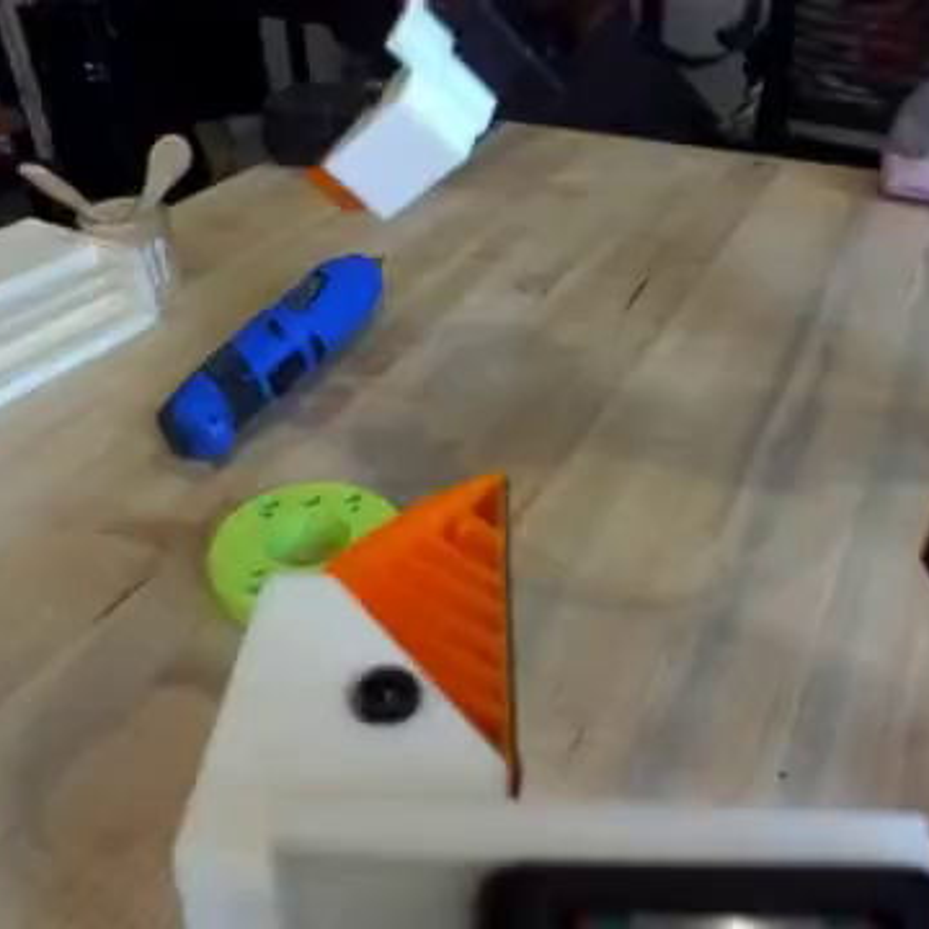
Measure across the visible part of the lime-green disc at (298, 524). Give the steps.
Real size: about 8.2 cm
Edge pixels: (213, 585), (354, 485)
Size in the image = sqrt((354 - 213)^2 + (585 - 485)^2) = 173 px
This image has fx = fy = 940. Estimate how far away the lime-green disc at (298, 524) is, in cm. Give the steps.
Distance from the camera = focal length * real size / size in the image = 940 * 8.2 / 173 = 44.6 cm
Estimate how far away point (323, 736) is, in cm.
10.6
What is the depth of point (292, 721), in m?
0.108
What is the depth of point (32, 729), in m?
0.359
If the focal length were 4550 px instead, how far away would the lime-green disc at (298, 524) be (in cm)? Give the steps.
Distance from the camera = focal length * real size / size in the image = 4550 * 8.2 / 173 = 215.7 cm
